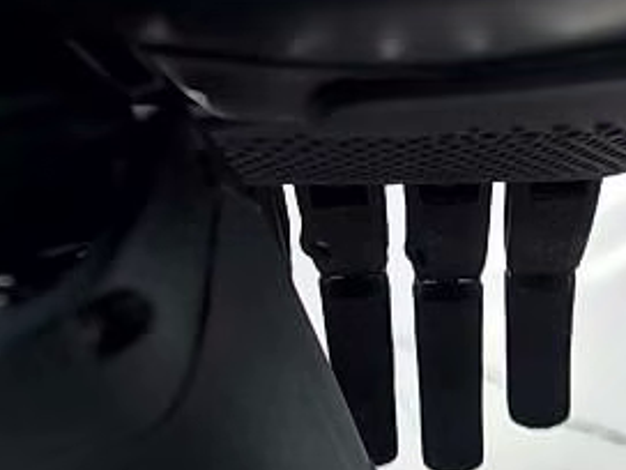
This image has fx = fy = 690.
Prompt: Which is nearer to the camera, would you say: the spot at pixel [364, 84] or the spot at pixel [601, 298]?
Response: spot at pixel [364, 84]

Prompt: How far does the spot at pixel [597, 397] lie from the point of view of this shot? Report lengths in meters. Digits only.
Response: 0.506

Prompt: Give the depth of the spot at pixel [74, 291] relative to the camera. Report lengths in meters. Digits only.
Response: 0.056

